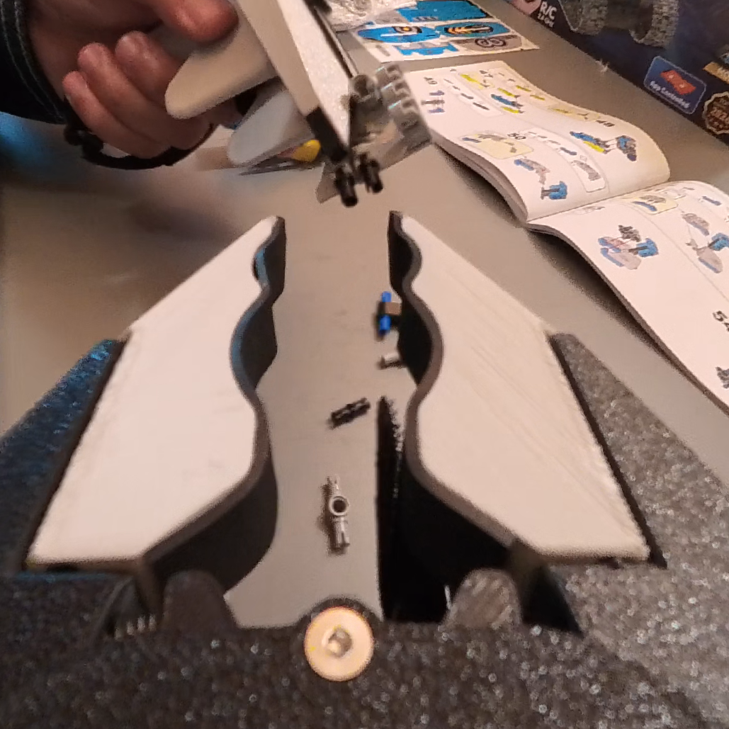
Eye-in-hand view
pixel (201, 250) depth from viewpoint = 0.277 m
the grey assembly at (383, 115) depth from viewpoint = 0.154 m
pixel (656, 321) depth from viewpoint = 0.284 m
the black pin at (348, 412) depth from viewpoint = 0.229 m
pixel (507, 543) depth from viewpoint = 0.068 m
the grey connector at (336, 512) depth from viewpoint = 0.203 m
